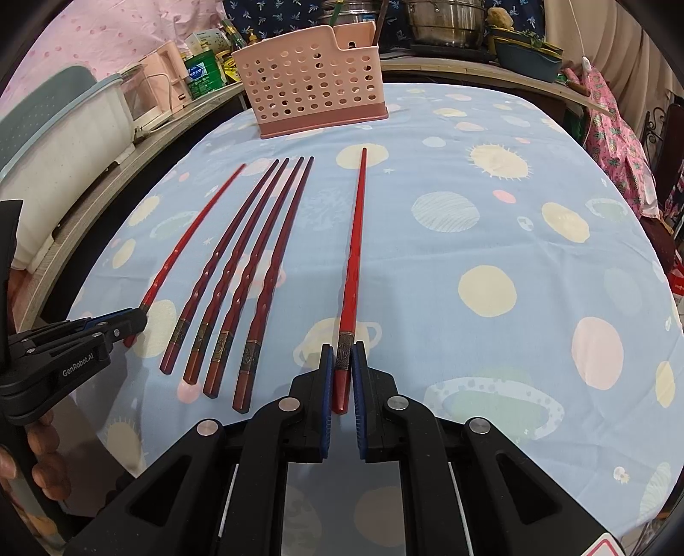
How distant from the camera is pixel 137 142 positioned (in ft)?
1.329

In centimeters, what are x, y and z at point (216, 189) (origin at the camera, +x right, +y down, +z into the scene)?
(-14.6, -11.2, 26.3)

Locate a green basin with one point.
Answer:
[526, 56]

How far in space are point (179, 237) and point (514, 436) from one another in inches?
11.87

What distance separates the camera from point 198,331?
152 millimetres

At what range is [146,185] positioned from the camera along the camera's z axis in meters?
0.352

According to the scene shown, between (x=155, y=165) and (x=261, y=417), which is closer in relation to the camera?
(x=261, y=417)

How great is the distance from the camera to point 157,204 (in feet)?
0.961

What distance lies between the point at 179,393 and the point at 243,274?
9.1 cm

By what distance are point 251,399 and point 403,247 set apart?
4.97 inches

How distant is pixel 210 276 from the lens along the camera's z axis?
18.1cm

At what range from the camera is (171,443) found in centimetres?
11.1

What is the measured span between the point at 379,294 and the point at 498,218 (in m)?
0.107

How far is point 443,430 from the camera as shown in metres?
0.065

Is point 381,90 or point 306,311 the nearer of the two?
point 306,311

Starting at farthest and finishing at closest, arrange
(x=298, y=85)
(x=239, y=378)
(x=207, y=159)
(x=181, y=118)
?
(x=181, y=118), (x=207, y=159), (x=298, y=85), (x=239, y=378)

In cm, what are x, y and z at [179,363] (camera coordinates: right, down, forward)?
(-10.6, 4.9, 14.2)

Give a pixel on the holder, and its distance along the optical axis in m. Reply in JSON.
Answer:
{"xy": [314, 81], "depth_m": 0.257}

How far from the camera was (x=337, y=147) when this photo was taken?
25.9 cm
